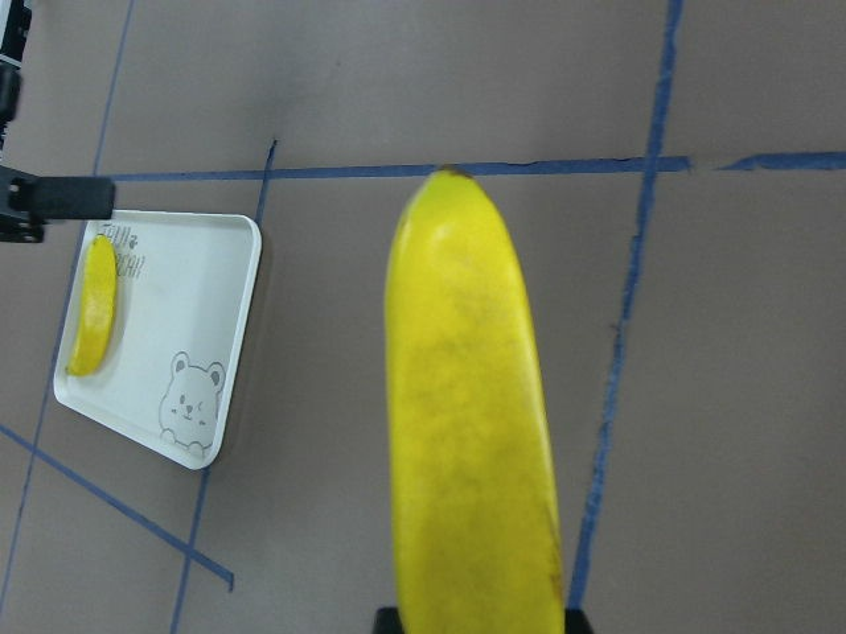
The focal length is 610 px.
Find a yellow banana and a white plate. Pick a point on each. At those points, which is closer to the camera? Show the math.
Yellow banana: at (469, 423), depth ≈ 12.6 cm
White plate: at (173, 332), depth ≈ 70.0 cm
Depths: 12.6 < 70.0
Answer: yellow banana
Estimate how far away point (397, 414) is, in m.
0.132
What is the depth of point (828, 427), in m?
0.322
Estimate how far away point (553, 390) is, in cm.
41.7
